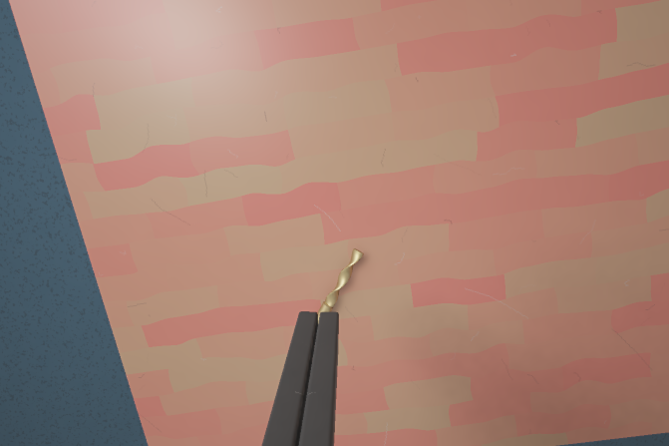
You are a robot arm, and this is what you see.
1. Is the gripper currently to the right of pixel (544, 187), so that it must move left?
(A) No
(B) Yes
A
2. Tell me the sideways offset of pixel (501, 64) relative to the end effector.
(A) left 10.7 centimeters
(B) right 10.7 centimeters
B
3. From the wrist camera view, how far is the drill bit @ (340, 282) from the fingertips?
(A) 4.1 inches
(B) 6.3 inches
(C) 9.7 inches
A
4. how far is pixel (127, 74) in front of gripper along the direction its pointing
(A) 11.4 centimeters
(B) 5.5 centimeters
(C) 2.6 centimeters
A
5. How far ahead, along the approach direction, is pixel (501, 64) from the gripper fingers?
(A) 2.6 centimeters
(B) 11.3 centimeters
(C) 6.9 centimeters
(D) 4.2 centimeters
B
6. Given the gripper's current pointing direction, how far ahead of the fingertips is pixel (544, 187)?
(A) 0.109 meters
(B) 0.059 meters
A
